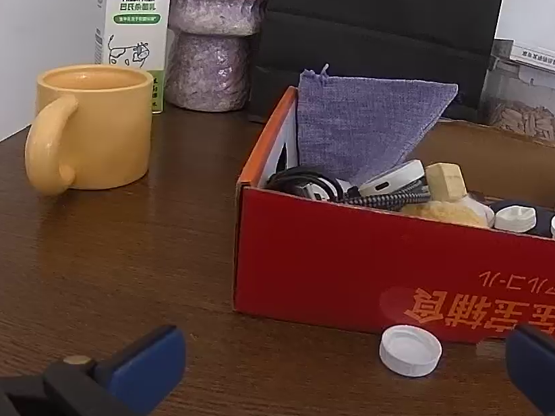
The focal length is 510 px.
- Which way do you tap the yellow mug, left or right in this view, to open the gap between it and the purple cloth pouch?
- Left
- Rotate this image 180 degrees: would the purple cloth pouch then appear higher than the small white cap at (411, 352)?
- No
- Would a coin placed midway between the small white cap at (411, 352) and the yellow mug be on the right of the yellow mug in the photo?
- Yes
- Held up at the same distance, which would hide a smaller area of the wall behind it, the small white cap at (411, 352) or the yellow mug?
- The small white cap
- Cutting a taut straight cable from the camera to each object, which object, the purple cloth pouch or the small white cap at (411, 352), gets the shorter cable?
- The small white cap
